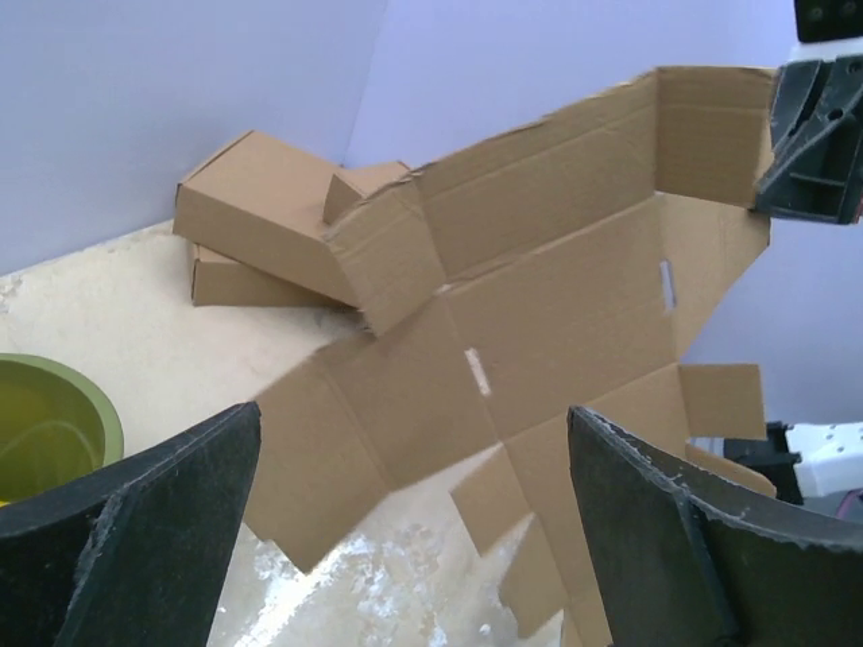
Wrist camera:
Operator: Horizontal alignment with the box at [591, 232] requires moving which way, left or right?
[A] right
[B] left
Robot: A
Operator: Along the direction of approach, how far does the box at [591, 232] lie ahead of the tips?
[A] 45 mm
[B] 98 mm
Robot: B
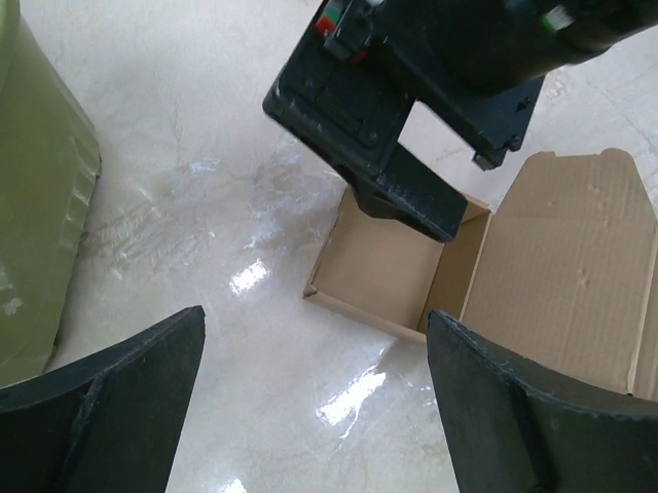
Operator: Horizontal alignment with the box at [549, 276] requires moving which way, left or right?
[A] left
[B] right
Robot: B
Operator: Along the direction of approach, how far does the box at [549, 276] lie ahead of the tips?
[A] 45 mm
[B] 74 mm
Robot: B
